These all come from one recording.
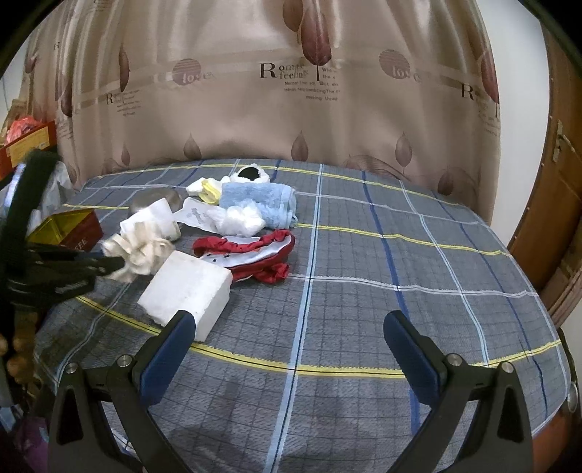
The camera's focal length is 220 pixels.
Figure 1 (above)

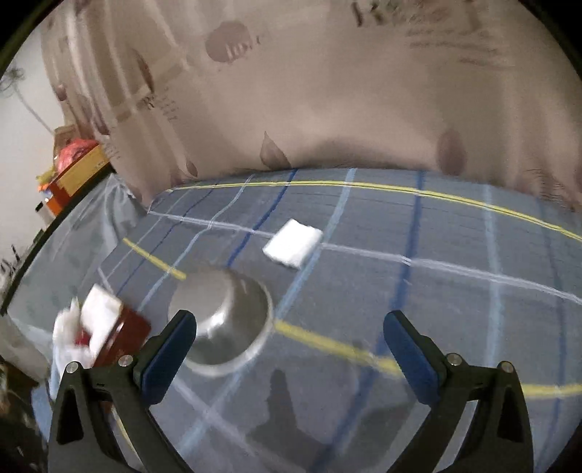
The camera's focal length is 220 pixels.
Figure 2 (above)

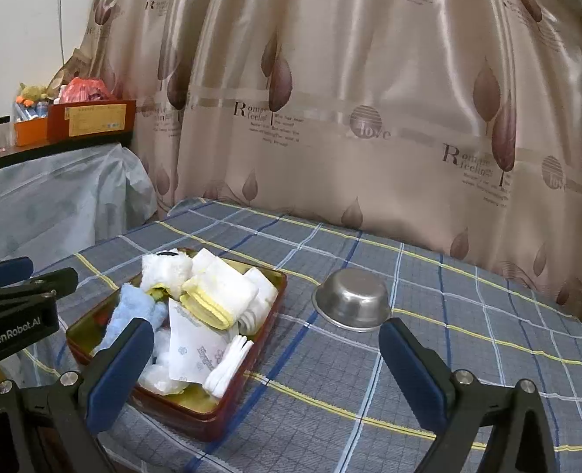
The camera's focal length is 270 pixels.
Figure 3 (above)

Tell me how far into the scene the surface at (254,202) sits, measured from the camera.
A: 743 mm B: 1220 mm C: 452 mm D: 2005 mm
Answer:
A
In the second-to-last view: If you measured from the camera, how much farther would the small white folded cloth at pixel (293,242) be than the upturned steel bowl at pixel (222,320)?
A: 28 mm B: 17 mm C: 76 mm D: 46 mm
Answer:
C
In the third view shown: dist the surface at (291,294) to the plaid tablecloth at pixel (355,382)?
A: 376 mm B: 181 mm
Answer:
B
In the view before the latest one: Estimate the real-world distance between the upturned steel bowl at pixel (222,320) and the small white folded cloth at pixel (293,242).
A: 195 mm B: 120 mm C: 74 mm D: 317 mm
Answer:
B
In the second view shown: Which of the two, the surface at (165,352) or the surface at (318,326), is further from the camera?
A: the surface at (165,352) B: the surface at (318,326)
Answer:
B
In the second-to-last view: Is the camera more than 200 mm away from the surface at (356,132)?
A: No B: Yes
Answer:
B
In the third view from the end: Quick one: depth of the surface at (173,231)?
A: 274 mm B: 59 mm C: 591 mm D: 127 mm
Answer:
A
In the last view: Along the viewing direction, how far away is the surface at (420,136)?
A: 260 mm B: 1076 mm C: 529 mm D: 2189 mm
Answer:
C
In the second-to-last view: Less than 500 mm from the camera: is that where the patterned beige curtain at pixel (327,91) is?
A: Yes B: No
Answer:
A
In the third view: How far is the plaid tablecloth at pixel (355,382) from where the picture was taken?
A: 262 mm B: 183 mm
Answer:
A
